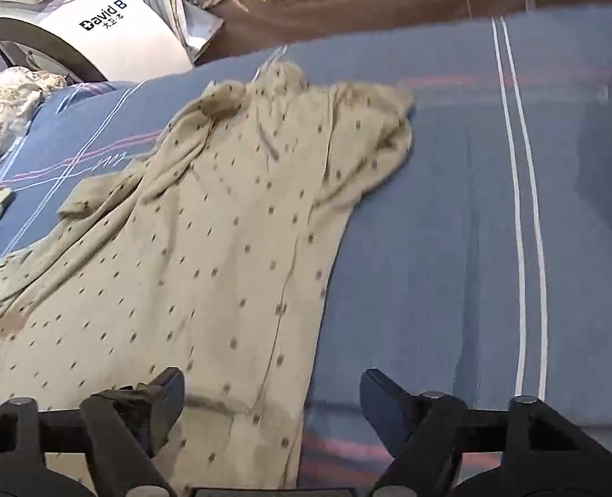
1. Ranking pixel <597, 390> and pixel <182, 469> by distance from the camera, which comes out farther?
Pixel <182, 469>.
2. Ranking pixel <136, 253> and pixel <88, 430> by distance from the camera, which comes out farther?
Pixel <136, 253>.
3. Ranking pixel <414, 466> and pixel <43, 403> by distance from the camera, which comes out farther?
Pixel <43, 403>.
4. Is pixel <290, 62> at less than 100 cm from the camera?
Yes.
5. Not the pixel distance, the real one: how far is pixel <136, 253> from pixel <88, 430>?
Roughly 32.8 cm.
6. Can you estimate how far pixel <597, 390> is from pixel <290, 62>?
Roughly 50.4 cm.
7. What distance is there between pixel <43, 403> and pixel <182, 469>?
Roughly 16.2 cm.
